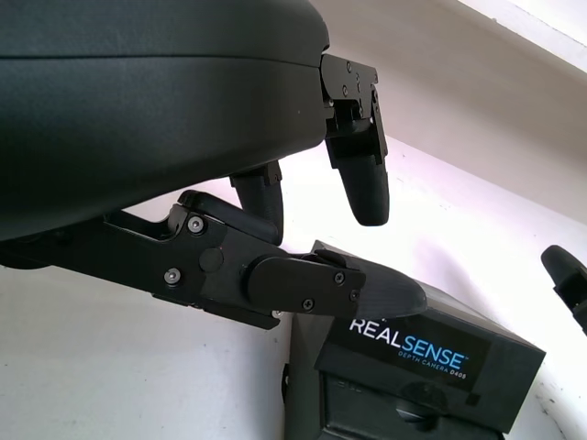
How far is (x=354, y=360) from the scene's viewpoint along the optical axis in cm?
15.2

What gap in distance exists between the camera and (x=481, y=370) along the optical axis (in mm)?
163

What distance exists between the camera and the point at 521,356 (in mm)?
166

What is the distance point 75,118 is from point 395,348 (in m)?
0.148

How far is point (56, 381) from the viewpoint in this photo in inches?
5.43

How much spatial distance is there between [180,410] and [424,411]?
0.351 ft

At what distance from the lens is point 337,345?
0.150 m

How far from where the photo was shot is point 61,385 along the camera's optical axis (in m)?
0.138

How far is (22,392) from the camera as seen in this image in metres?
0.131

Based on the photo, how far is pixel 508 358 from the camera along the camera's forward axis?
165 mm

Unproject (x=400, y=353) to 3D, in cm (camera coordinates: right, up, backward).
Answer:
(4.7, -5.9, -15.5)

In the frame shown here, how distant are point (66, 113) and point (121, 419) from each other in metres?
0.136

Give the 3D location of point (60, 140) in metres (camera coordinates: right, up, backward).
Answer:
(-0.030, 0.010, -0.046)

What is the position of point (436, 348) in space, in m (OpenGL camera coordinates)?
(0.063, -0.058, -0.158)

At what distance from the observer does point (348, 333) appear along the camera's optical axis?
15.0 cm
